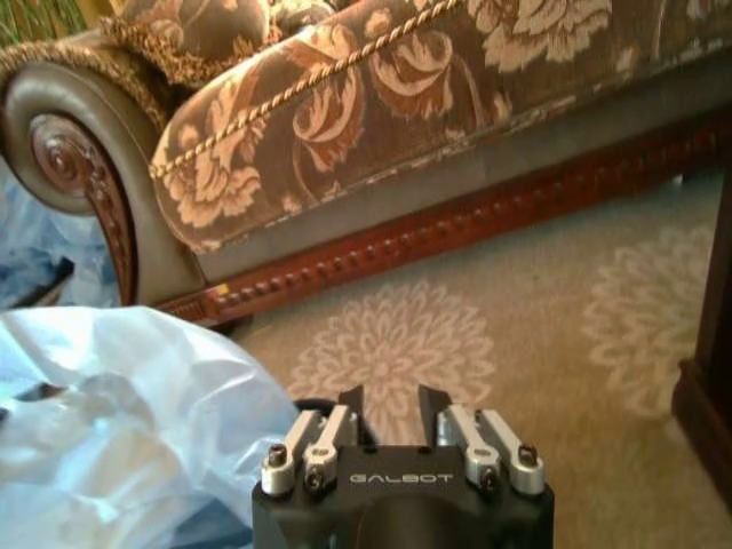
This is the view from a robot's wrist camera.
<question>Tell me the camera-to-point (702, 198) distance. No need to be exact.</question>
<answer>Around 76 cm.</answer>
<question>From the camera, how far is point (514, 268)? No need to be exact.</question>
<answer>Looks like 83 cm.</answer>
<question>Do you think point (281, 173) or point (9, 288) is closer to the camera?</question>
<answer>That's point (281, 173).</answer>
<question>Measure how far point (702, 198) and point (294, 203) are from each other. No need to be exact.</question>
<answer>The distance is about 83 cm.</answer>
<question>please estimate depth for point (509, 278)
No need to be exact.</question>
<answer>About 81 cm.</answer>
